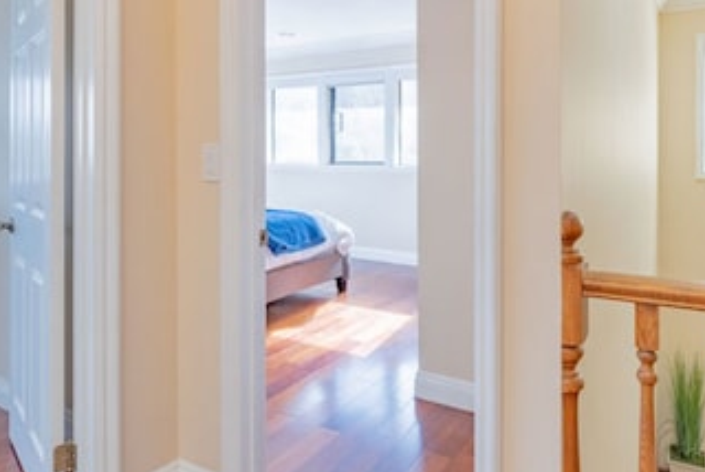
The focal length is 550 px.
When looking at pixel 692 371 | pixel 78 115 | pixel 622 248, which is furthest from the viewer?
pixel 692 371

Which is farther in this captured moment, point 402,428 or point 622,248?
point 402,428

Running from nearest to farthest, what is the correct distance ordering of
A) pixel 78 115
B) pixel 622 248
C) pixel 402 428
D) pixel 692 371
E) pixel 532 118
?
pixel 532 118 → pixel 78 115 → pixel 622 248 → pixel 402 428 → pixel 692 371

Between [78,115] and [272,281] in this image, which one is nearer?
[78,115]

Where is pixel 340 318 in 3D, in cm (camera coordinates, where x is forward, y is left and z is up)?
(415, 6, -59)

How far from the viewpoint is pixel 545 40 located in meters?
1.15

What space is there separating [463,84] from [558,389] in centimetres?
166

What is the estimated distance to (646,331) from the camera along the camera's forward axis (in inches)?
40.6

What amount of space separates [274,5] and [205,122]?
3.31 m

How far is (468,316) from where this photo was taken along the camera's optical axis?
2.61 metres

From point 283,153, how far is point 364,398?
15.7 feet

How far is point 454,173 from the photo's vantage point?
8.48 ft

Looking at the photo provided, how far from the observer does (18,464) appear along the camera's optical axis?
2.31 meters

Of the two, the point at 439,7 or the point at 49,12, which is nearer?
the point at 49,12

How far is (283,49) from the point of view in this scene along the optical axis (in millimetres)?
6435

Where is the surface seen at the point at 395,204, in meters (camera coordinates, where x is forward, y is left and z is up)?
(6.13, -0.52, 0.39)

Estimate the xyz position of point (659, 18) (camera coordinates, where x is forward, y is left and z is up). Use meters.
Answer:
(3.83, -2.38, 1.68)

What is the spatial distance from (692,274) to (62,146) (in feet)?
13.5

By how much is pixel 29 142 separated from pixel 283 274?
243 centimetres

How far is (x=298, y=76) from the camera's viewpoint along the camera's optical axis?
6646 millimetres

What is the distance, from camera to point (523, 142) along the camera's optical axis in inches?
47.4

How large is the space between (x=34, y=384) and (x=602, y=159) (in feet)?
6.61

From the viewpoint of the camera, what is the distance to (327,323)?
160 inches
